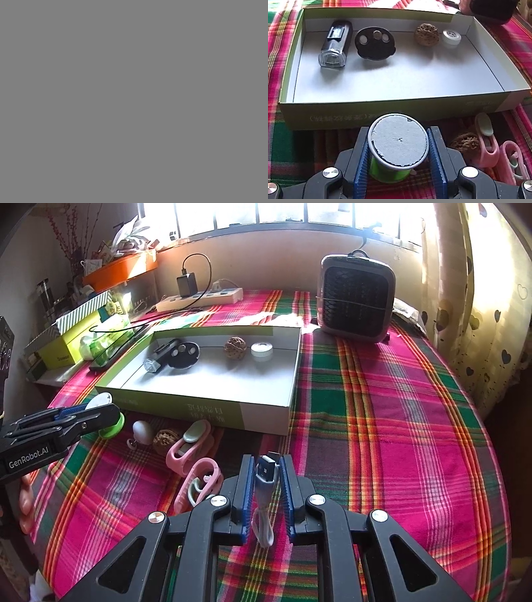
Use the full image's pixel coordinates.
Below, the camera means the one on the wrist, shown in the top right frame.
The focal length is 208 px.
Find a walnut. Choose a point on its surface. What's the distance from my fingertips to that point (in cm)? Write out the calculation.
Where the fingertips would meet: pixel (398, 133), depth ≈ 13.1 cm
Walnut: pixel (426, 33), depth ≈ 25.0 cm
Ahead = object depth − fingertip depth = 25.0 − 13.1 = 11.9 cm
Right of the fingertips ≈ 3.4 cm
Down from the fingertips ≈ -9.1 cm
Total distance = √(ahead² + right² + down²) = √(11.9² + 3.4² + (-9.1)²) = 15.4 cm
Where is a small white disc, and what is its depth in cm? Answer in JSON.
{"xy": [450, 37], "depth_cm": 26.0}
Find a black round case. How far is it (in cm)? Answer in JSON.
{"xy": [375, 43], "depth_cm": 22.6}
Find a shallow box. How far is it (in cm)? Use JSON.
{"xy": [399, 83], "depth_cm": 21.3}
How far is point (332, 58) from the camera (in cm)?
20.0
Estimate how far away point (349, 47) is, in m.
0.235
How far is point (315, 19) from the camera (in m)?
0.236
